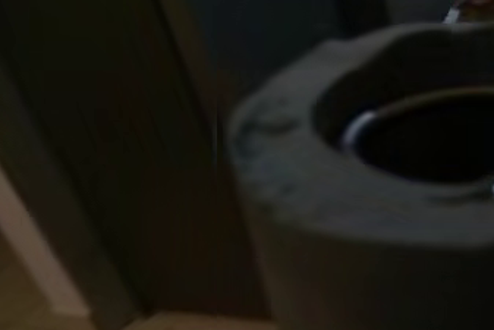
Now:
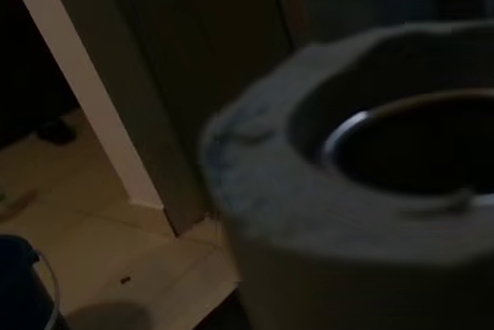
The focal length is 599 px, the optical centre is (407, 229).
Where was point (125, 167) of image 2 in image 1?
[45, 275]
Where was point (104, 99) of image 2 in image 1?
[19, 207]
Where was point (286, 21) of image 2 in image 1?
[207, 119]
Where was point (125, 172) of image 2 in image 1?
[45, 280]
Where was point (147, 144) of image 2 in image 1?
[68, 249]
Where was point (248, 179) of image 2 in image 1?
on the gripper
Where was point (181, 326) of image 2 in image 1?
out of view
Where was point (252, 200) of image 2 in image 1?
on the gripper
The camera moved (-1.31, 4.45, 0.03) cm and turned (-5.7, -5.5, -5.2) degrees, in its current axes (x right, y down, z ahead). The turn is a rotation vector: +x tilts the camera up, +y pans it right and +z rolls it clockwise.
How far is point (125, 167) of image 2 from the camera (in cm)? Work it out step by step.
Match in image 1: (45, 275)
Lens distortion: small
Without the rotation = (45, 275) rotated by (5.7, 5.5, 5.2) degrees = (120, 186)
Shift in y = 186 - 167 = 19 px
Pixels from centre = 186 - 229 = -43 px
Depth = (focal length * move down - pixels from centre * move ahead) / shift = (599 * 4.45 - (-43) * 0.03) / 19 = (2665.55 - (-1.29)) / 19 = 2666.84 / 19 = 140.4 cm
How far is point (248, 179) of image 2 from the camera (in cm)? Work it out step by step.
Match in image 1: it moves with the camera, so can't triangulate
Estimated depth: about 6.6 cm
